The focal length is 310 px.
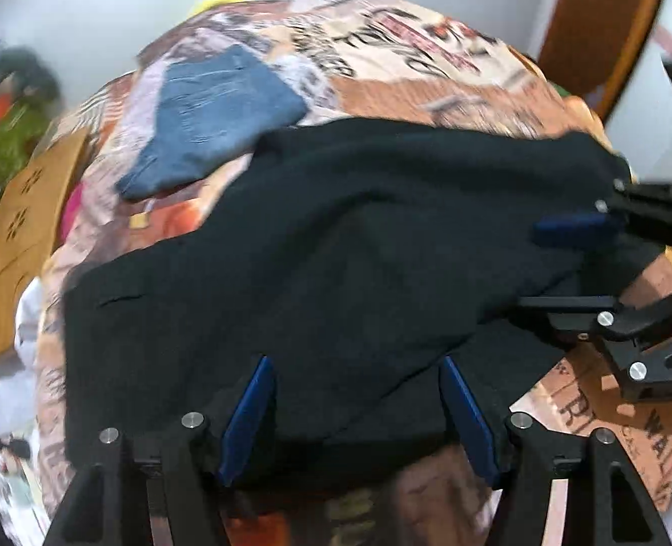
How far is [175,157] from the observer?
32.1cm

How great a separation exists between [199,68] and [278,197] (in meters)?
0.436

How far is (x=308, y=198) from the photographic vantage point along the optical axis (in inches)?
7.19

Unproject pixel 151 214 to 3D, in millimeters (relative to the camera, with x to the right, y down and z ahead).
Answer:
(-200, -63, 286)

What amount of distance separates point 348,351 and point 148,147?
387mm

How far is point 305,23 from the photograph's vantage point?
0.494m

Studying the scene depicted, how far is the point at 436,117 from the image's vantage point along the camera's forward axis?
1.022ft

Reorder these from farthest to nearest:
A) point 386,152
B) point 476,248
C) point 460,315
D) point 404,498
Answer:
point 386,152 → point 476,248 → point 460,315 → point 404,498

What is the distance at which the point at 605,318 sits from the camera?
8.6 cm

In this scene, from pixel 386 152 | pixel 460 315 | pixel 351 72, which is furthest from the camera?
pixel 351 72

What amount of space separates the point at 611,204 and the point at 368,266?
0.145 metres

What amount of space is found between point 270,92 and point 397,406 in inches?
15.57

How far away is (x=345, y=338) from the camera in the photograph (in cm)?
14.0

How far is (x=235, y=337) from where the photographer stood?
0.510 ft

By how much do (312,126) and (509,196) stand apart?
166mm

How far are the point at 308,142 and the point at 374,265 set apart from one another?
0.131m

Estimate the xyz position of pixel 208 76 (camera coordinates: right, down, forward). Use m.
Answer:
(-0.217, -0.325, 0.406)

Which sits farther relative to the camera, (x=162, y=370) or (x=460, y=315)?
(x=162, y=370)

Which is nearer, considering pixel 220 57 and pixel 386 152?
pixel 386 152

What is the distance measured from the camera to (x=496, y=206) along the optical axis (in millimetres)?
180

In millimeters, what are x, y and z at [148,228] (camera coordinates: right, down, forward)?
(-197, -48, 279)

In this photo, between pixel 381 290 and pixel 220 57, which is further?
pixel 220 57

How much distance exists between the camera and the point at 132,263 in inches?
8.43
